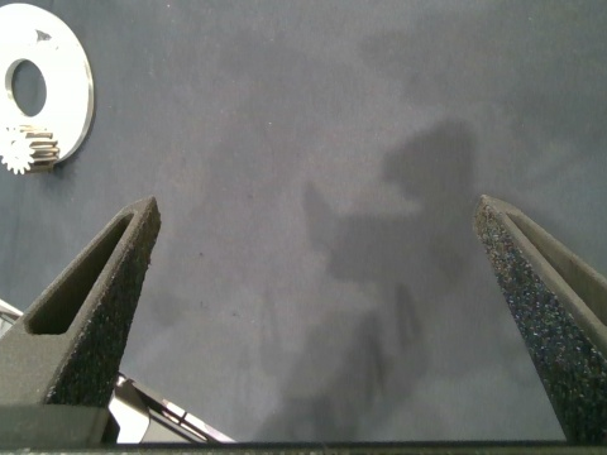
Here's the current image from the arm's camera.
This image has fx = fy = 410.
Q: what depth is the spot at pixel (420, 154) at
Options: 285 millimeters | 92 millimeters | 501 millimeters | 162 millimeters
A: 285 millimeters
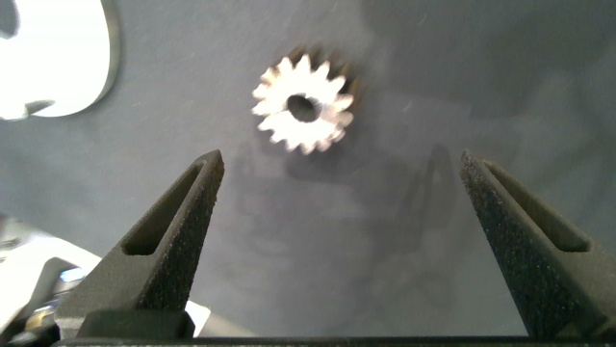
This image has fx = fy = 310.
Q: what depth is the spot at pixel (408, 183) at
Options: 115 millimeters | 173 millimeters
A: 173 millimeters
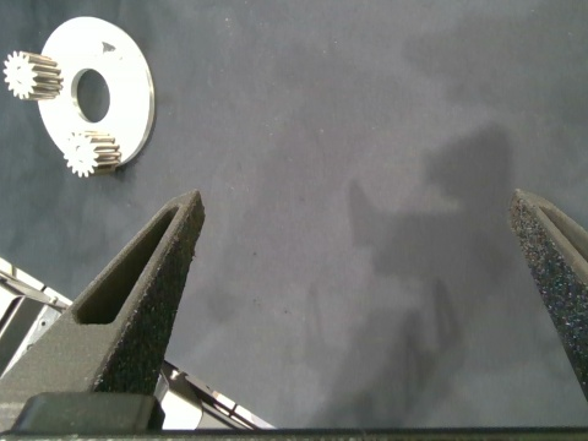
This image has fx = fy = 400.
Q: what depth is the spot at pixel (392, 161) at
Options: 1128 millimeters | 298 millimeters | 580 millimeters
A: 298 millimeters
